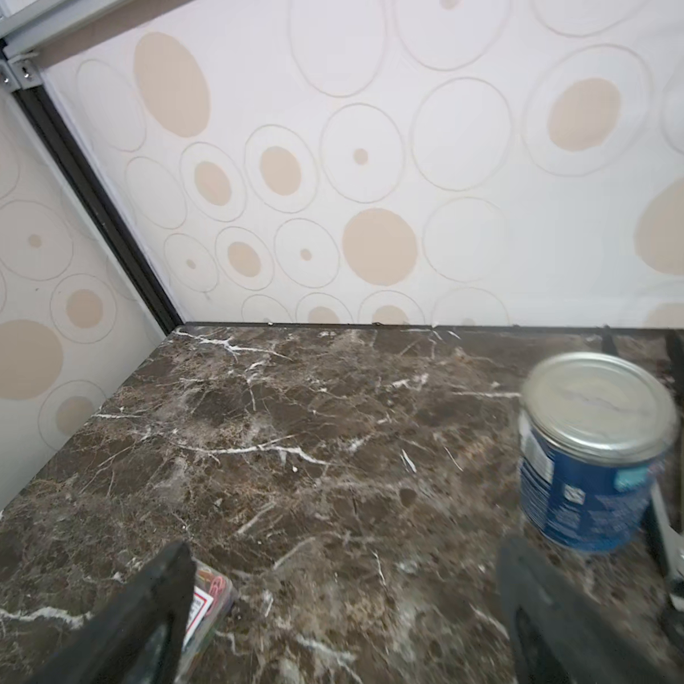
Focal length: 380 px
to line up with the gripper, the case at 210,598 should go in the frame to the right.
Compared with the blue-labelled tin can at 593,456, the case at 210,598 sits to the left in the photo.
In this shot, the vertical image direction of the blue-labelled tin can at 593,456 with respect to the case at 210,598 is up.
